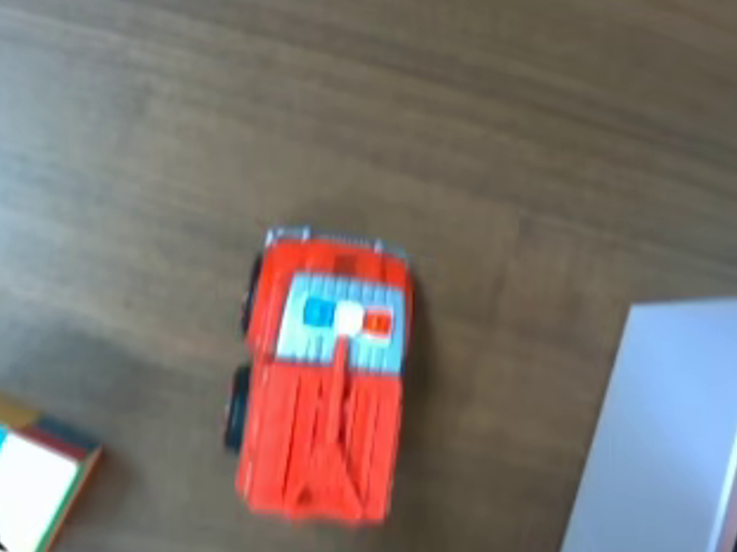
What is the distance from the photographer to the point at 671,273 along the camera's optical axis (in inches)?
13.47

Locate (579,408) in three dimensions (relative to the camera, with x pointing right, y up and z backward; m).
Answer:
(0.090, -0.057, -0.329)

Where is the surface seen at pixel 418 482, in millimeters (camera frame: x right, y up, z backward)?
(20, -84, -314)

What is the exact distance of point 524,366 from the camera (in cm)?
32.6

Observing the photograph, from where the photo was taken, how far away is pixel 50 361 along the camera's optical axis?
0.960ft

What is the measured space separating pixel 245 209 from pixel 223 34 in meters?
0.07

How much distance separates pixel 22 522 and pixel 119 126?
151mm

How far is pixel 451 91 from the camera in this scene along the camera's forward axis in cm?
33.1

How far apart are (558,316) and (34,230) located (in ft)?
0.71

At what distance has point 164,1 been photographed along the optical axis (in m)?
0.31

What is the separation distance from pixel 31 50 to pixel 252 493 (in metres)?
0.19

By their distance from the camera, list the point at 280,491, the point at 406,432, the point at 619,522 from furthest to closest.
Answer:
1. the point at 406,432
2. the point at 619,522
3. the point at 280,491

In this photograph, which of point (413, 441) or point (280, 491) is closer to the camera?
point (280, 491)

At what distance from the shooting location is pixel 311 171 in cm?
31.7

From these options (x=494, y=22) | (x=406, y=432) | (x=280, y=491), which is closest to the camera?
(x=280, y=491)

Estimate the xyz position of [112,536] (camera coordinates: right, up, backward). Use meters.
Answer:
(-0.097, -0.099, -0.292)

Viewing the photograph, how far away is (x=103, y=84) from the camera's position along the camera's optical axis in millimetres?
305

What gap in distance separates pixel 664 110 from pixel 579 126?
0.142 ft

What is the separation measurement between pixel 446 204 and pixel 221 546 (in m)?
0.16

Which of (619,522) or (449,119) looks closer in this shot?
(619,522)

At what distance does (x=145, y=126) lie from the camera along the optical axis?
1.006ft

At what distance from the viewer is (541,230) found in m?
0.33

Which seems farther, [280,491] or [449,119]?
[449,119]
